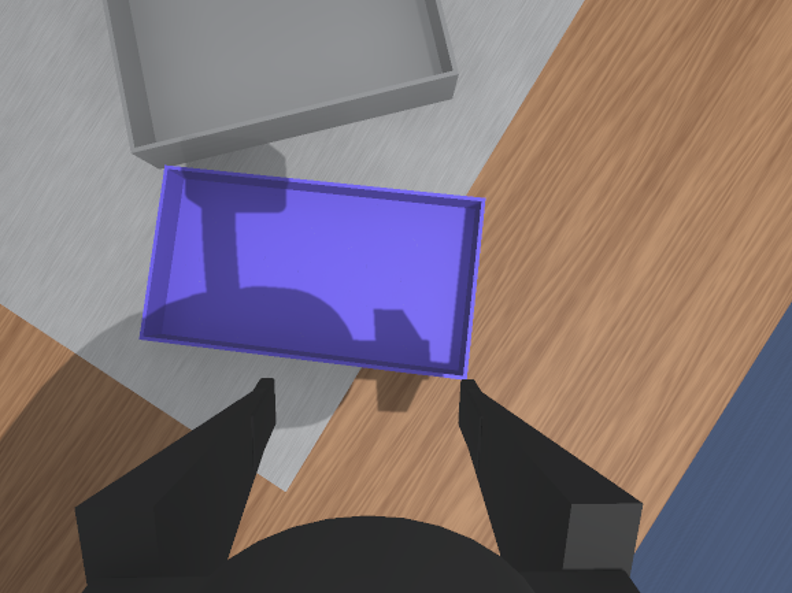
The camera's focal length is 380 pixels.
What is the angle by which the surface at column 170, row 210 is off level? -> 90°.
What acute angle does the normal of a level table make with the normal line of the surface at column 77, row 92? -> 0°.
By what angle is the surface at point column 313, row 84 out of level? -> 0°.
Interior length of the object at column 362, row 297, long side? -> 16 centimetres.
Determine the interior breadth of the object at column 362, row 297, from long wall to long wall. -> 8 centimetres.
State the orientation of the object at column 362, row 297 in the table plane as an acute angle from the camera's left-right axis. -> 7°.
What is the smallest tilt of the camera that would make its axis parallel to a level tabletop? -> 89°.
